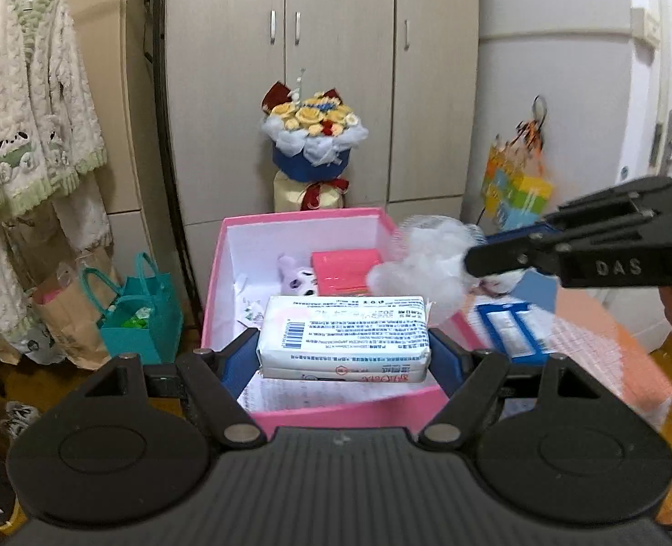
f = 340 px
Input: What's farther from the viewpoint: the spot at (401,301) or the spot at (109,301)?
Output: spot at (109,301)
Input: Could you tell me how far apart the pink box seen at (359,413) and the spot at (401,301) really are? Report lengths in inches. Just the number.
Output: 3.6
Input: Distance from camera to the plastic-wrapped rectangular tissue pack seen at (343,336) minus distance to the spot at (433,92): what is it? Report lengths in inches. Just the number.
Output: -35.2
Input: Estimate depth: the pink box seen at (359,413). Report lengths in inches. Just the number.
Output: 7.9
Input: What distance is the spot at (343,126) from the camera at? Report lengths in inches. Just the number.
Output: 30.5
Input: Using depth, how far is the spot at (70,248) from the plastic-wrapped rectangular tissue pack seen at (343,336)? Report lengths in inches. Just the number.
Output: 48.4
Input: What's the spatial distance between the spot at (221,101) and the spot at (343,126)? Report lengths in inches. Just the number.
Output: 15.3
